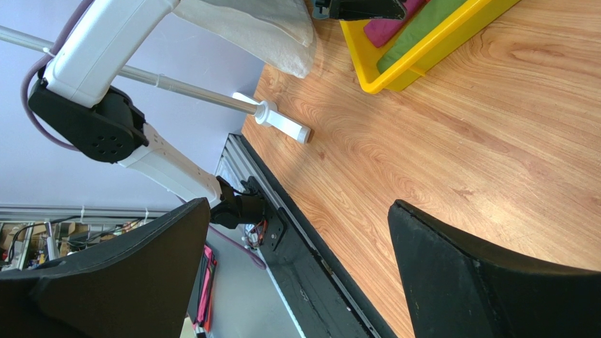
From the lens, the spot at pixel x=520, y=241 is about 0.304 m away.
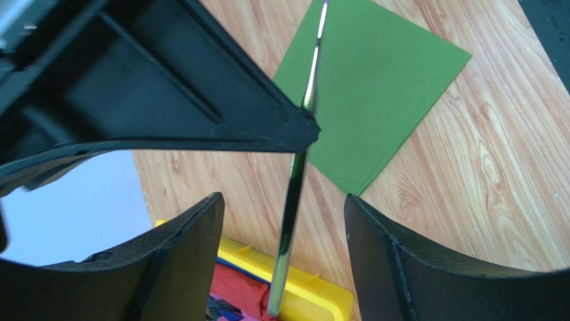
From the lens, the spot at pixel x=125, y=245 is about 0.087 m away.
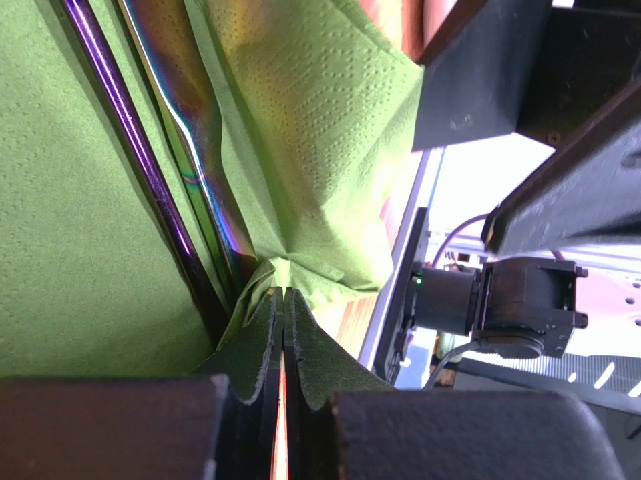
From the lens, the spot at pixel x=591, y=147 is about 0.104 m away.
